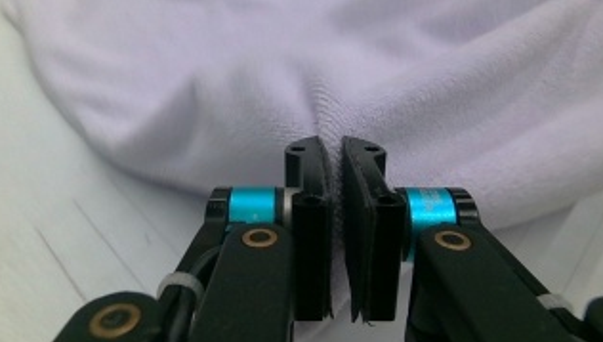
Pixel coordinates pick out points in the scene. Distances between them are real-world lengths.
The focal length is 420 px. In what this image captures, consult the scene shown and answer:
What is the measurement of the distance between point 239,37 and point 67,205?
0.158 m

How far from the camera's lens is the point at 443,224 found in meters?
0.078

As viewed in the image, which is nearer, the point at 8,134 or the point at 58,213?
the point at 58,213

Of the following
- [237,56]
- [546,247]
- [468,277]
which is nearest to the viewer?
[468,277]

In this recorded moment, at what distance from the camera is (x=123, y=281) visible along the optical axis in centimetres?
17.6

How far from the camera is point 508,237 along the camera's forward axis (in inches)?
7.64

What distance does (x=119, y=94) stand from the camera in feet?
0.814

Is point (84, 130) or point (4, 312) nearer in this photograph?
point (4, 312)

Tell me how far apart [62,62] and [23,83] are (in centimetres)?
2.7

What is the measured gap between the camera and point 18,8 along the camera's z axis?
1.008 feet

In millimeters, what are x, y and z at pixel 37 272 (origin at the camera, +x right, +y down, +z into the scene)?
(-114, 44, 177)

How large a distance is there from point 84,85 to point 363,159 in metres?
0.224

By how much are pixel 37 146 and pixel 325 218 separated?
0.675ft

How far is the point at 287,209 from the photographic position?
8.5cm

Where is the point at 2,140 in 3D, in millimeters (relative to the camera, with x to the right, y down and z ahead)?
(-165, -17, 223)

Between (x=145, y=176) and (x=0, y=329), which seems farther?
(x=145, y=176)

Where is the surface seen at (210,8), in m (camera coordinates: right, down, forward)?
(-0.070, -0.124, 0.310)

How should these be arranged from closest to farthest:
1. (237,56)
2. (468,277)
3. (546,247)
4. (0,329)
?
(468,277)
(0,329)
(546,247)
(237,56)

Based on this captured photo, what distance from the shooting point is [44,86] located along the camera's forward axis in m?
0.251

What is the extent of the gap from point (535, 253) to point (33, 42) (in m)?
0.331

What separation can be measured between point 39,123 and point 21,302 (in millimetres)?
109

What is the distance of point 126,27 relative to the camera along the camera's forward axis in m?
0.293

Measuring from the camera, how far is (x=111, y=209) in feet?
0.650
